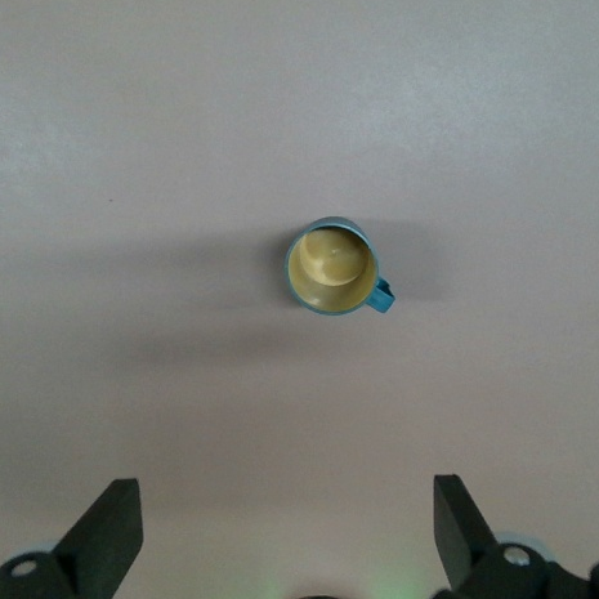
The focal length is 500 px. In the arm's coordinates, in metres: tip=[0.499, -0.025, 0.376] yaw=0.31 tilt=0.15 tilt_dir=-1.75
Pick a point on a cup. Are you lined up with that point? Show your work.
Cup: pixel (330, 267)
Spot straight below the gripper: (333, 270)
Offset right in the image ≈ -0.003 m
Offset up in the image ≈ 0.003 m
Image right, in the arm's axes = (cos(yaw), sin(yaw)) = (cos(0.31), sin(0.31)) = (0.952, 0.305)
Image up, in the arm's axes = (-sin(yaw), cos(yaw)) = (-0.305, 0.952)
Move = offset right × image right + offset up × image up = -0.003 × (0.952, 0.305) + 0.003 × (-0.305, 0.952) = (-0.004, 0.002) m
New position = tip + move = (0.499, -0.025) + (-0.004, 0.002) = (0.495, -0.023) m
Length of the move = √((-0.004)² + 0.002²) = 0.004 m
Lined up (within 0.02 m)? 0.004 < 0.02, so yes
